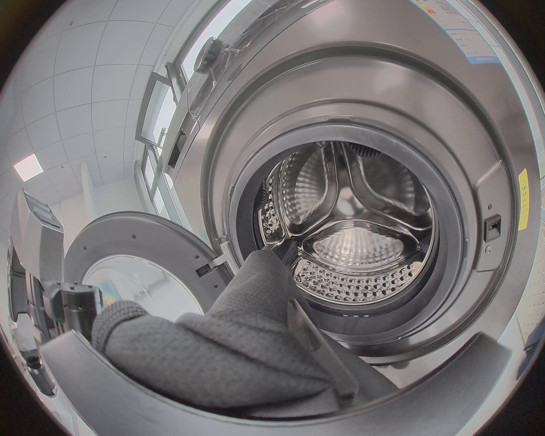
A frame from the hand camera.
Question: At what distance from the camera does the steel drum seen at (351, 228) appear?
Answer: about 41.2 cm

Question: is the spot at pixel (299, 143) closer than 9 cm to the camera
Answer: no

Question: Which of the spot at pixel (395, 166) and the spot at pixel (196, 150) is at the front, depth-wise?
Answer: the spot at pixel (196, 150)

